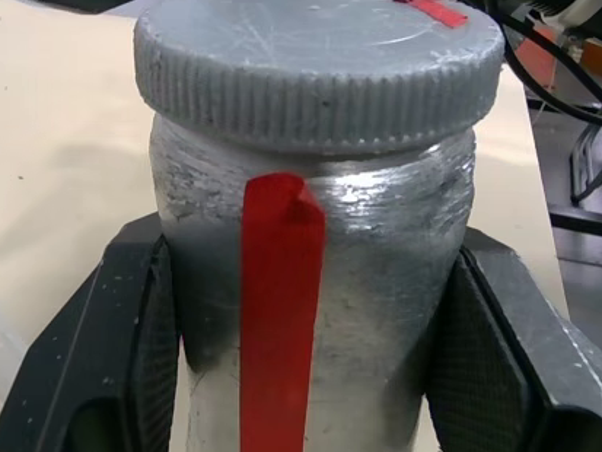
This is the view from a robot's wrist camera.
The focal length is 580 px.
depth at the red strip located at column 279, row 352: 72 millimetres
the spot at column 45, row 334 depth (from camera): 65 millimetres
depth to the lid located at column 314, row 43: 66 millimetres
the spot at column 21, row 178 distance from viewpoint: 399 millimetres
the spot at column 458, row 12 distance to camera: 79 millimetres
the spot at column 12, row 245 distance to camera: 333 millimetres
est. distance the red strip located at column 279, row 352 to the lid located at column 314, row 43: 38 millimetres
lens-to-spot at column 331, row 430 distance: 80 millimetres
